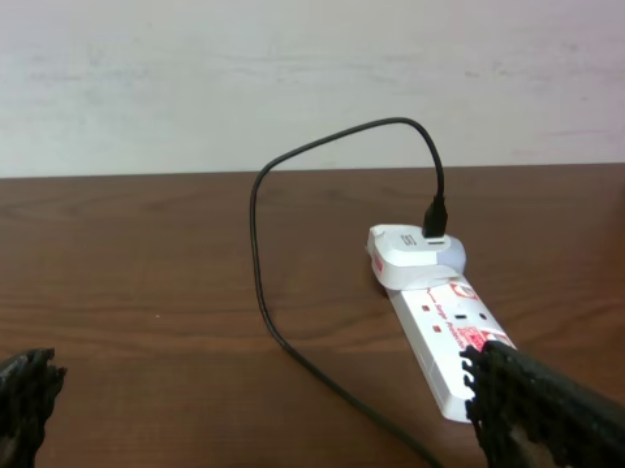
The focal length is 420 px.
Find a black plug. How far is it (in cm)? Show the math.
Pixel: (434, 226)
Endpoints: (432, 237), (439, 197)
Apparent size = √((439 - 432)² + (237 - 197)²) = 41 px
True size ≈ 3.5 cm
Depth = focal length × true size / apparent size = 420 × 3.5 / 41 = 35.9 cm
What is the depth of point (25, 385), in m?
0.081
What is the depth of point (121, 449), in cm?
25.5
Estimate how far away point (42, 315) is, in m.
0.363
